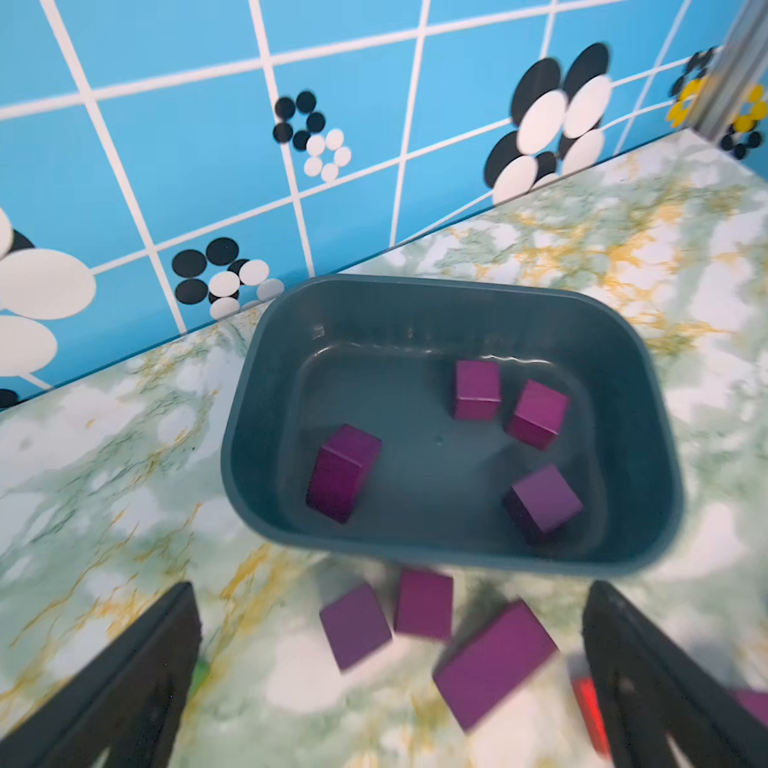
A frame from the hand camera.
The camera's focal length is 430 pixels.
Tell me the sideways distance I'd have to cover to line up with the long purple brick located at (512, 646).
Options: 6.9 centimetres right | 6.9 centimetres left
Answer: 6.9 centimetres right
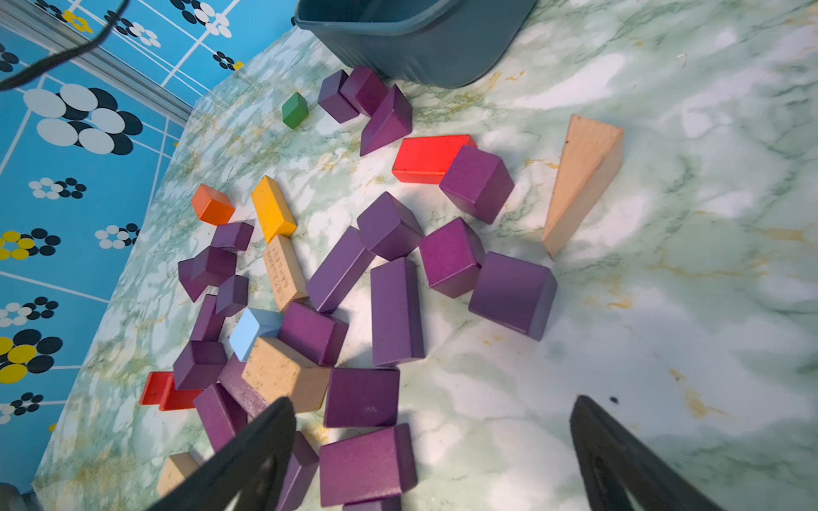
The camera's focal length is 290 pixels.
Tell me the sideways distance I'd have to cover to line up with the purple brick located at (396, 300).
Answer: 1.9 centimetres left
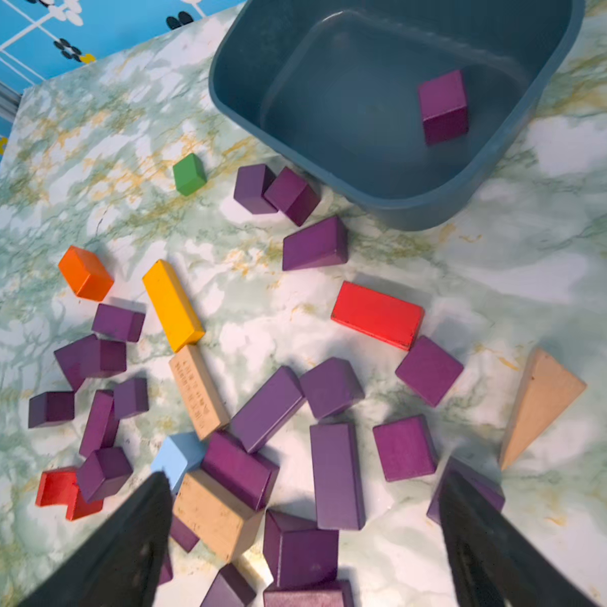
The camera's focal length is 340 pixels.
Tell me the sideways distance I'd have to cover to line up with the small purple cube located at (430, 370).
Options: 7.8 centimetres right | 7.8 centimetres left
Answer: 7.8 centimetres right
